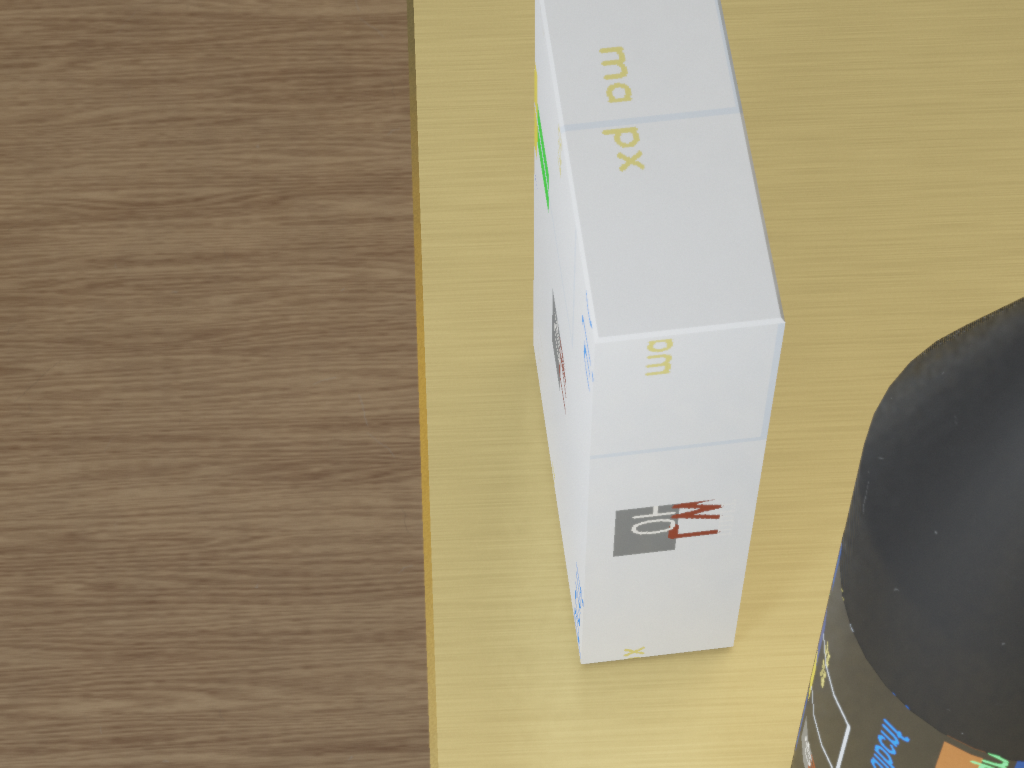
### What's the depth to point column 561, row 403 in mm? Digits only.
645

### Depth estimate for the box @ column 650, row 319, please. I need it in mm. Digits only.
542

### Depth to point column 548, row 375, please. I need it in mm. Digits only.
678

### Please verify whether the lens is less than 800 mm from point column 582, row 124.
Yes

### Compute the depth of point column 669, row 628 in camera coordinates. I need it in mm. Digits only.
664

